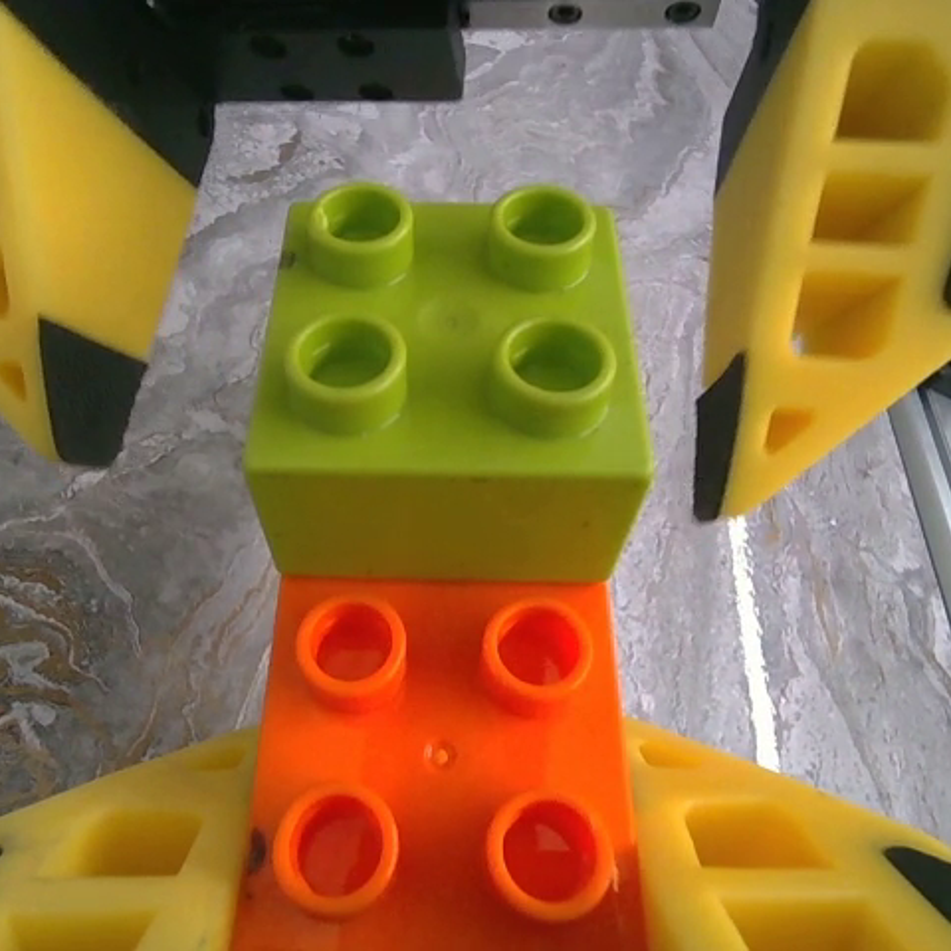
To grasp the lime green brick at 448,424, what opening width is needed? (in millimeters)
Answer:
32 millimeters.
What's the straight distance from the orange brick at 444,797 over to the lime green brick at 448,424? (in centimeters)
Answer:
3.0 centimeters.
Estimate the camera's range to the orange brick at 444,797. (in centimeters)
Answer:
6.3 centimeters.
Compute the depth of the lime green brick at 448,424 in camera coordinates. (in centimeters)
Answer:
6.3 centimeters.
